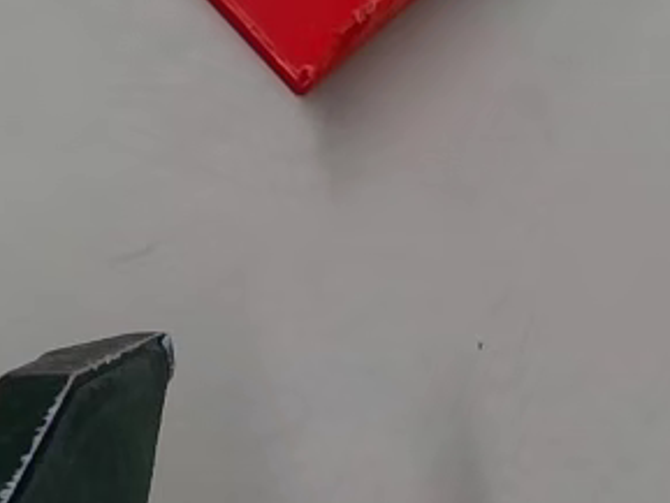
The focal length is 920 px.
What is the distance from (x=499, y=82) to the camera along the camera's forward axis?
0.238m

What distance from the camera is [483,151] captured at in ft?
0.741

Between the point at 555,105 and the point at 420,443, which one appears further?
the point at 555,105

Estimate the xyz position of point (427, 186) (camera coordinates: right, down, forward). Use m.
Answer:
(0.022, -0.015, 0.213)

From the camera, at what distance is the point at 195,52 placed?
0.201m

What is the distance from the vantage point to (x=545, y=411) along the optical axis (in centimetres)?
20.3

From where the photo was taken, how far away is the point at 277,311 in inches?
7.20

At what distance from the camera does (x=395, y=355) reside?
0.626 ft

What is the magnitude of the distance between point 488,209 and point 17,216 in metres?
0.106

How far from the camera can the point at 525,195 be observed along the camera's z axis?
0.226 m

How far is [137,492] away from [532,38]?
0.193 metres

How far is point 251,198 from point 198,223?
0.54 inches

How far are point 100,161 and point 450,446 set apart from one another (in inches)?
3.56

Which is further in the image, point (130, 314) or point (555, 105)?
point (555, 105)

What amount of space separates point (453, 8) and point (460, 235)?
0.066 metres

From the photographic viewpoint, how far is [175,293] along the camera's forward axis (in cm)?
17.5

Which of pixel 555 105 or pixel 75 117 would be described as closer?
pixel 75 117

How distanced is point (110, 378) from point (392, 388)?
0.358ft

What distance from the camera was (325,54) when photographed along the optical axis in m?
0.190

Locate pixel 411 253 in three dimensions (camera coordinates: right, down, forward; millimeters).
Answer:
(17, 1, 203)

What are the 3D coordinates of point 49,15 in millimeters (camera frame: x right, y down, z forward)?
(-57, -47, 190)
